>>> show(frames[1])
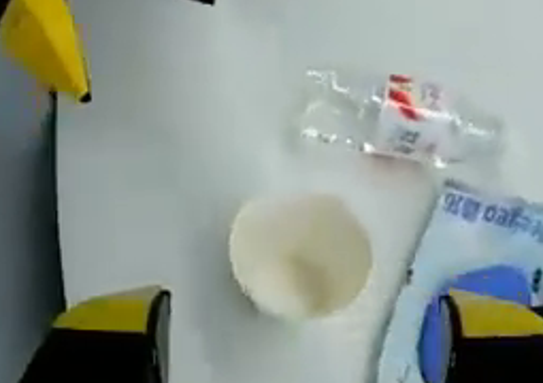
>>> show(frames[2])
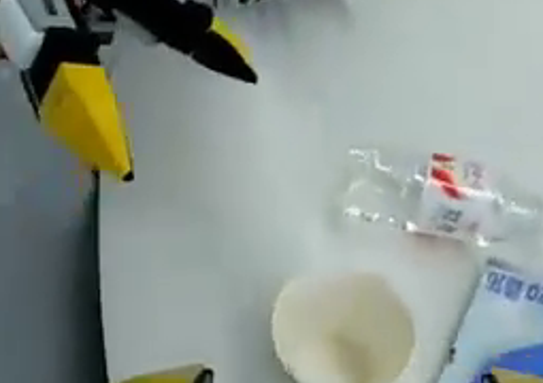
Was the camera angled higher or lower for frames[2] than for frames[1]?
higher
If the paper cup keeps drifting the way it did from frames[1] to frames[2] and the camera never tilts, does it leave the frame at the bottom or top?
bottom
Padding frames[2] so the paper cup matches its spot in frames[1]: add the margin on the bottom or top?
bottom
